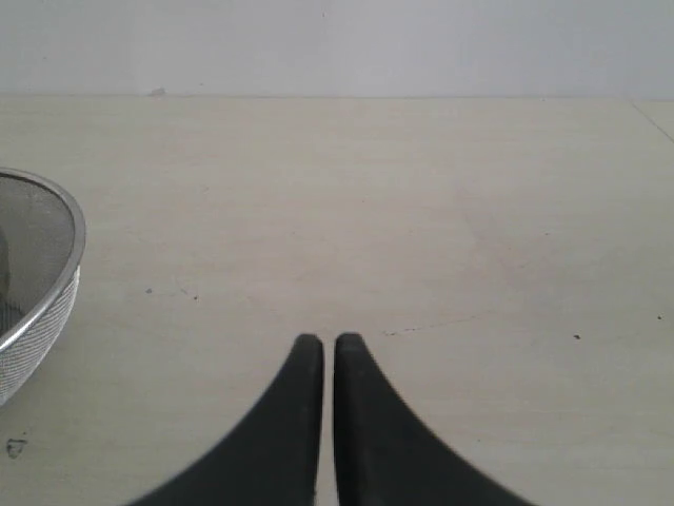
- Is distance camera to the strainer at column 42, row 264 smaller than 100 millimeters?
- No.
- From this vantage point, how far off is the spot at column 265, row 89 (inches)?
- 25.8 inches.
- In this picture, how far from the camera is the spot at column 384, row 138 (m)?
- 0.567 meters.
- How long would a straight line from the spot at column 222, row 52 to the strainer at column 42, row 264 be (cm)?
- 38.3 centimeters.
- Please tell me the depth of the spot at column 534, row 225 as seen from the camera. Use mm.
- 433 millimeters.
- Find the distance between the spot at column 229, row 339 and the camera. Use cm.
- 33.1 centimeters.
